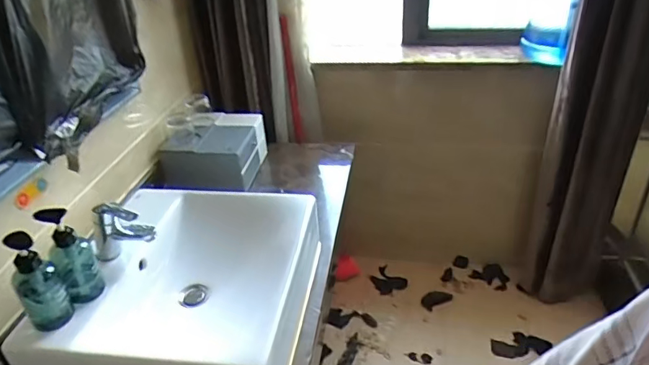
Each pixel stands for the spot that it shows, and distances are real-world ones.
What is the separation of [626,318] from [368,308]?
60.32 inches

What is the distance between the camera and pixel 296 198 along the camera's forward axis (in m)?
1.049

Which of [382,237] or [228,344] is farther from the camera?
[382,237]

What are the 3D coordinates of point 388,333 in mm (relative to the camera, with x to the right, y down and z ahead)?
(226, 535, 1691)

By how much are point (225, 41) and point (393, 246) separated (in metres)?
1.037

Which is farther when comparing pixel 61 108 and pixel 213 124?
pixel 213 124

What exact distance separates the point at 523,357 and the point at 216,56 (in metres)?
1.467

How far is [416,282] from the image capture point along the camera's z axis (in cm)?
186.3

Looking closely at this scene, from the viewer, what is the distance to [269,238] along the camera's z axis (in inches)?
41.05

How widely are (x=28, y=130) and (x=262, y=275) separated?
0.526 metres

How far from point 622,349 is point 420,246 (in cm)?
175.1

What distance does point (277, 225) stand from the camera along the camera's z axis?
3.436 feet

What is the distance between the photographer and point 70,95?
0.970 metres

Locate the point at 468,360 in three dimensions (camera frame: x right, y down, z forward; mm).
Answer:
(484, 599, 1601)

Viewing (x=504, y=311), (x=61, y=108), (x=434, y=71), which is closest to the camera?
(x=61, y=108)

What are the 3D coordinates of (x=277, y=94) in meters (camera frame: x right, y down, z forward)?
(-0.167, -0.313, 1.695)

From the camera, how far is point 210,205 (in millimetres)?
1029

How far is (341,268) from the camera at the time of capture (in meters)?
1.854

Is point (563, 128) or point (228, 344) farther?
point (563, 128)

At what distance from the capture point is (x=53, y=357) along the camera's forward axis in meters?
0.753

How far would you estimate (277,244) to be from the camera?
1.044 meters

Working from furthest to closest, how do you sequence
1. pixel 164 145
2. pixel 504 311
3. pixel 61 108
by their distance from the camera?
pixel 504 311
pixel 164 145
pixel 61 108

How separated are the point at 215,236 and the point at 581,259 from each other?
1.497 m
